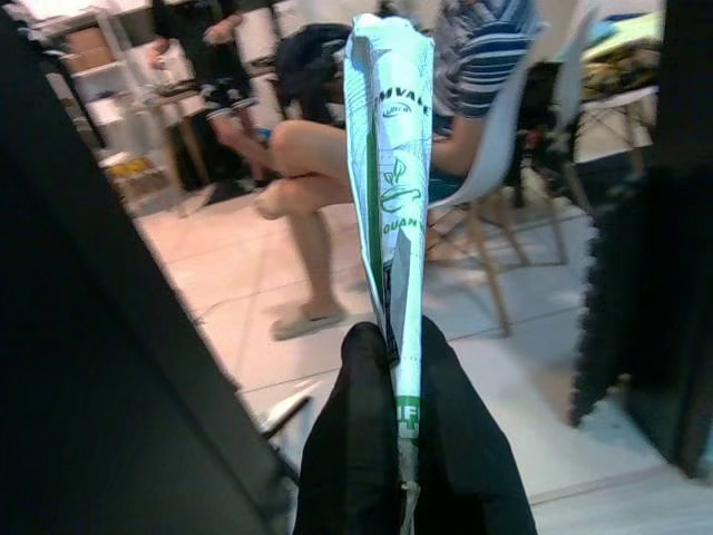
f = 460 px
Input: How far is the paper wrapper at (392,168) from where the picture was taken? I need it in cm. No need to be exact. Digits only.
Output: 11
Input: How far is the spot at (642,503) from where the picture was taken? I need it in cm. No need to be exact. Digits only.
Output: 84
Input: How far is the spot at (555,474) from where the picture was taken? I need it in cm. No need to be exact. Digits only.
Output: 91
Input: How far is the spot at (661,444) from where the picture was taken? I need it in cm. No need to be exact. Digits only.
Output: 87
